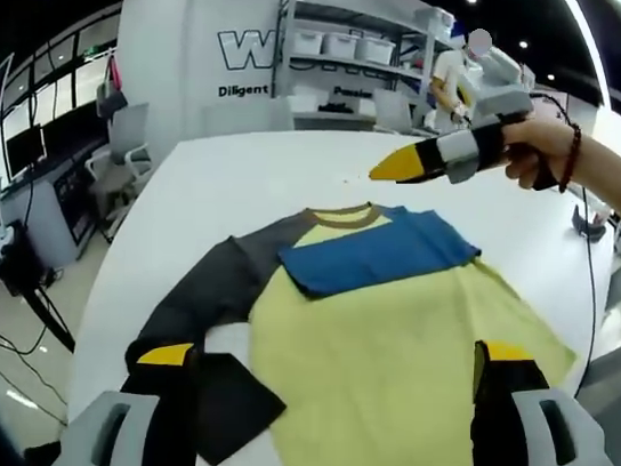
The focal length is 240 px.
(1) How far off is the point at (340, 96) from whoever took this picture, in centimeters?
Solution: Roughly 250.2 cm.
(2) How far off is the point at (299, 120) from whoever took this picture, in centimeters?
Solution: Roughly 214.8 cm.
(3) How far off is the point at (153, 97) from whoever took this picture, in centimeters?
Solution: Roughly 167.4 cm.
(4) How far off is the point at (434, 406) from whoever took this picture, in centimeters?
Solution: Roughly 15.1 cm.
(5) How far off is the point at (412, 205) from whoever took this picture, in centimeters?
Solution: Roughly 46.3 cm.
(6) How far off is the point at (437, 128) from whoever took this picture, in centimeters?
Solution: Roughly 135.9 cm.
